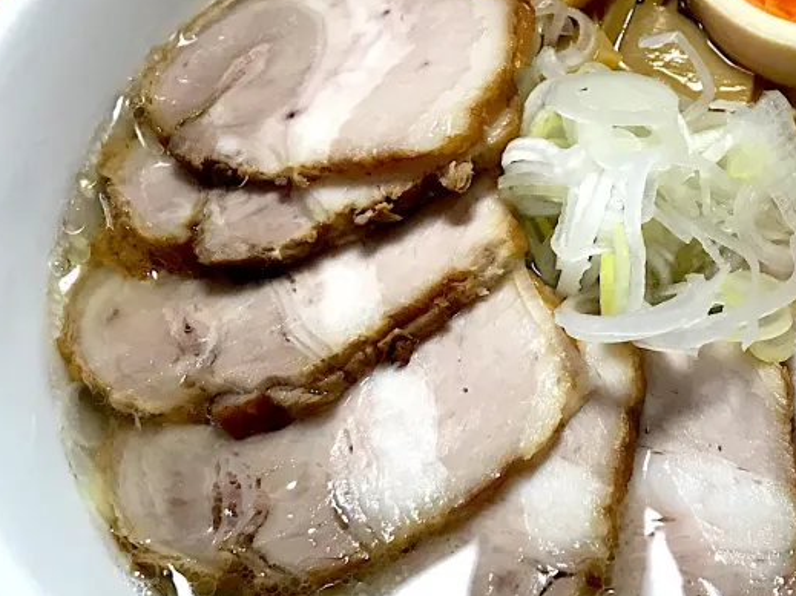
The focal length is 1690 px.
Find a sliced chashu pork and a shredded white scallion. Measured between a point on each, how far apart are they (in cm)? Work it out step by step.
Sliced chashu pork: pixel (350, 458), depth ≈ 25.4 cm
Shredded white scallion: pixel (647, 203), depth ≈ 26.6 cm
Difference across the image ≈ 6.0 cm
Depth difference = 26.6 - 25.4 = 1.2 cm
Straight-line distance = sqrt(difference across the image^2 + depth difference^2) = sqrt(6.0^2 + 1.2^2) = 6.1 cm
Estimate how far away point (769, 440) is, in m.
0.26
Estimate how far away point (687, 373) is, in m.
0.27
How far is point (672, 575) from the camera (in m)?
0.26
